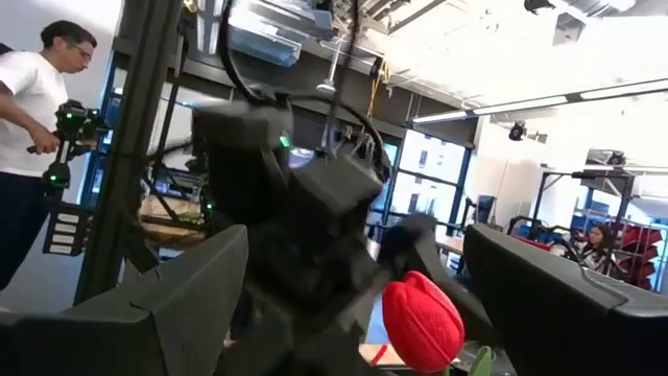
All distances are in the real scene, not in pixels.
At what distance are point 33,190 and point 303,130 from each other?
351.1cm

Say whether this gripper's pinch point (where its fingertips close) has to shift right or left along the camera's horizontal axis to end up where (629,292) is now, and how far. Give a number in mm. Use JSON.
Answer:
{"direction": "right", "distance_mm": 47}

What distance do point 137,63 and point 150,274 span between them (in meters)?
0.432

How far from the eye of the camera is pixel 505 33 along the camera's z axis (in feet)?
10.437

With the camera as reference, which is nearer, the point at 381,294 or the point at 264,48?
the point at 381,294

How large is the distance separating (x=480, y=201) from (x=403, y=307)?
4431 millimetres

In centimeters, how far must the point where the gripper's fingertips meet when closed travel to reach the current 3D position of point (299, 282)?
9.3

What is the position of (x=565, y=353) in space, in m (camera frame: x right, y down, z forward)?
(0.049, 0.035, 0.070)

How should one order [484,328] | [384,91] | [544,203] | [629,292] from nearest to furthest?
[629,292], [484,328], [544,203], [384,91]

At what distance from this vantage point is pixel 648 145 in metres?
4.090

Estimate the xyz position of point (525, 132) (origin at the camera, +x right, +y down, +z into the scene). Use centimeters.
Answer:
(279.2, -75.8, 484.0)

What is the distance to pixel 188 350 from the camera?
0.069 metres

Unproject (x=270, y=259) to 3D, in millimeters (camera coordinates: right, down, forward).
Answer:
(-36, 44, 198)

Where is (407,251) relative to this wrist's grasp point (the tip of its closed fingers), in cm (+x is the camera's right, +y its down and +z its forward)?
(4.2, 2.8, 12.8)

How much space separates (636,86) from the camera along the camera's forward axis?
2643mm

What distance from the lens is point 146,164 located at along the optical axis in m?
0.433

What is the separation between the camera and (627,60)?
2.867 meters

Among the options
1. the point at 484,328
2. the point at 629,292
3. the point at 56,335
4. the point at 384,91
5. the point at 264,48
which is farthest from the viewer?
the point at 384,91

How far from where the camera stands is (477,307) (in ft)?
0.679

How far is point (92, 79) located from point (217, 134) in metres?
4.351

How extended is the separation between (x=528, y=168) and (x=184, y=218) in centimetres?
484.6

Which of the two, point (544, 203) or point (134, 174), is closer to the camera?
point (134, 174)

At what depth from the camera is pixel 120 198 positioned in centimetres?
41.9

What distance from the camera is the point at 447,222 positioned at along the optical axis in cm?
533.2

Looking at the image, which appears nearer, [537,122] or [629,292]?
[629,292]

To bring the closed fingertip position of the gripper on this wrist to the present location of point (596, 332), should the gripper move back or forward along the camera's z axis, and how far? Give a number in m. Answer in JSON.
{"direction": "back", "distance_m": 0.047}

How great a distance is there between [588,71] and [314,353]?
4077mm
